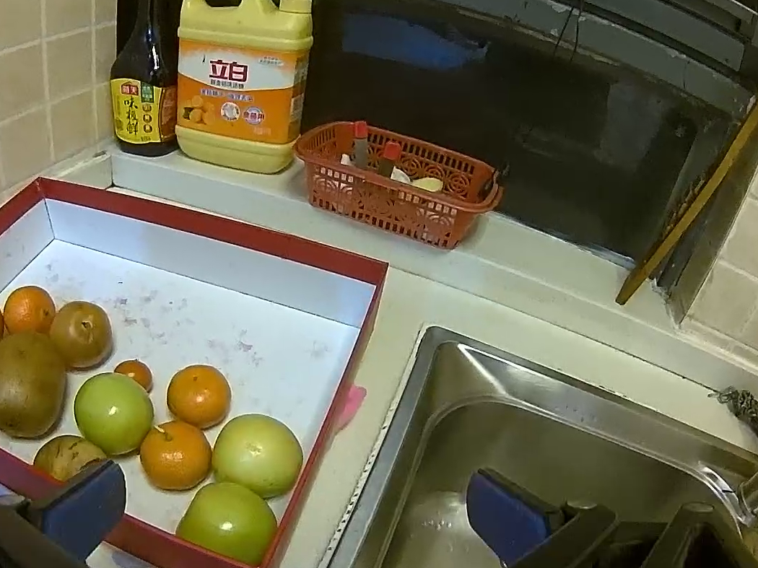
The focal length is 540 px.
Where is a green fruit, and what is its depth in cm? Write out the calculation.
Position in the image: (226, 517)
Edges: (189, 503), (273, 537)
Size in the image = √((273 − 189)² + (537 − 503)²) = 91 px
True size ≈ 4.5 cm
Depth = focal length × true size / size in the image = 540 × 4.5 / 91 = 26.7 cm
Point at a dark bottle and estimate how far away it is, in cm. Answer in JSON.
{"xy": [142, 71], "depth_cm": 54.7}
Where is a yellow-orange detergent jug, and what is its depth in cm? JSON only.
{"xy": [242, 68], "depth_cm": 51.9}
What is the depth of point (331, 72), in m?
0.558
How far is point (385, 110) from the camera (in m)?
0.571
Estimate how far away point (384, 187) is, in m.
0.497
